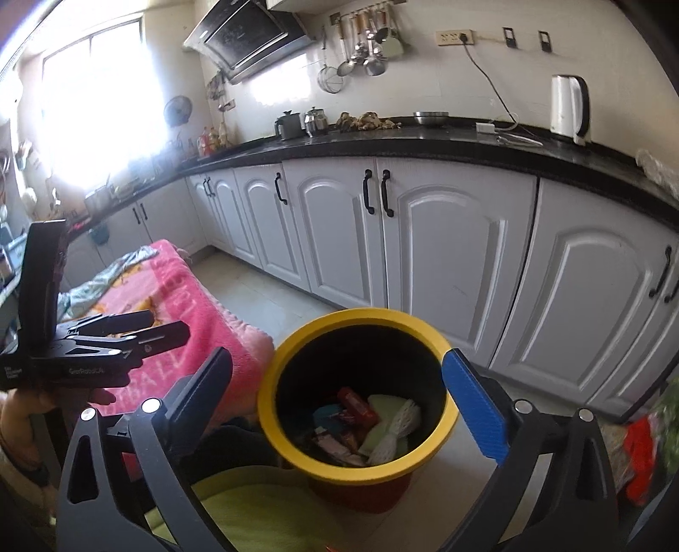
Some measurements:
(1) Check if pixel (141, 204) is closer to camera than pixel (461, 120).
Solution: No
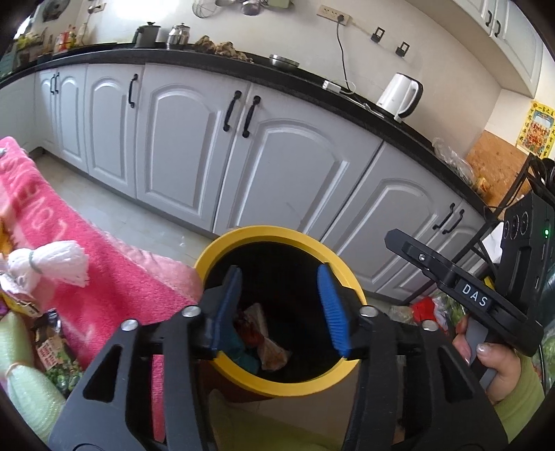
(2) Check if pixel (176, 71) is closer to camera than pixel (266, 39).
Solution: Yes
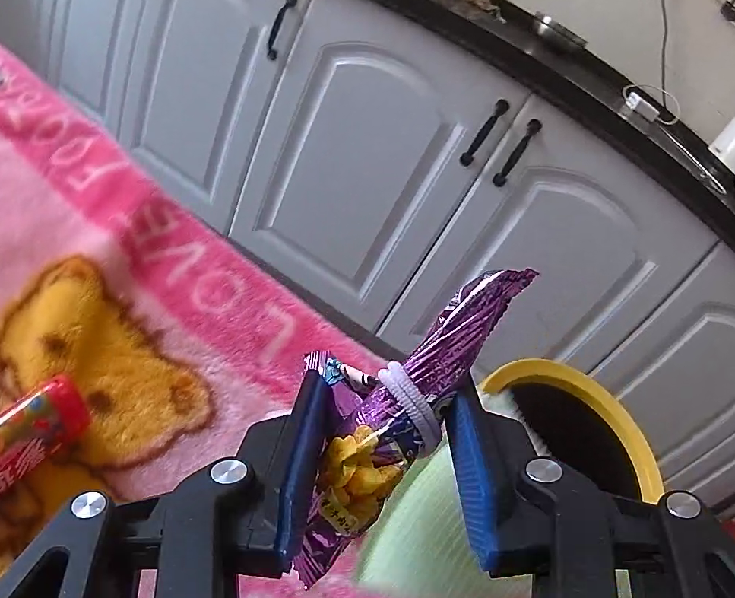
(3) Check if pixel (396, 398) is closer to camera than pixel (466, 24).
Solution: Yes
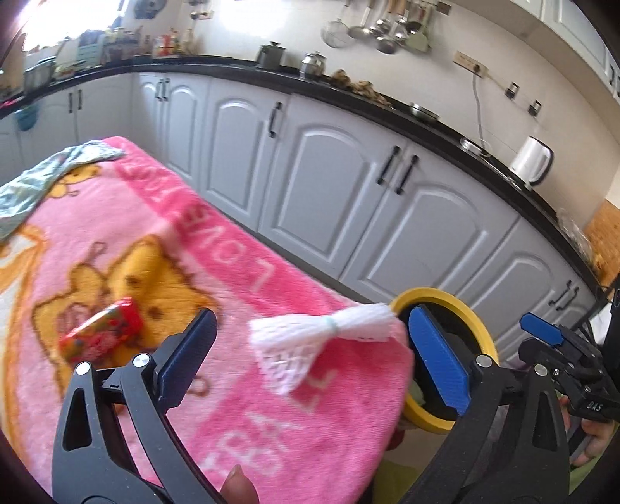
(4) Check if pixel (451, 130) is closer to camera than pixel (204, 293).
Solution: No
